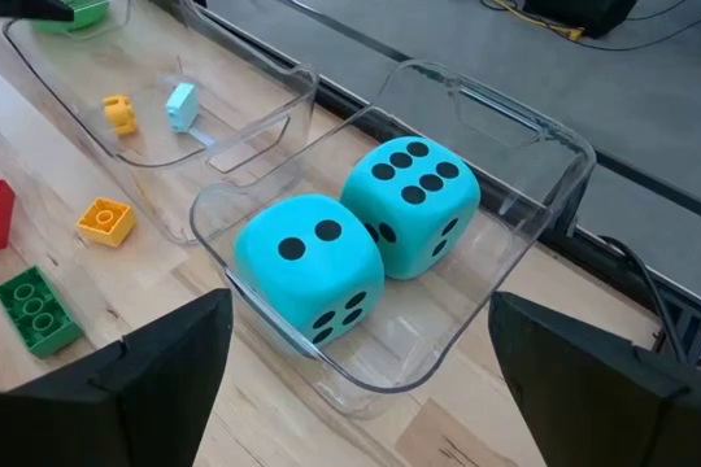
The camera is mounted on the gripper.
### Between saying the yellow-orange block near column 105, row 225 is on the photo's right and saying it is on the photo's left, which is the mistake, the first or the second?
the first

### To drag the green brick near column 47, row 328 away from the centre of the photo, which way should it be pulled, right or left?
left

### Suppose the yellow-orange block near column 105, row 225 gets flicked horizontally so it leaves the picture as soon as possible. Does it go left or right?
left

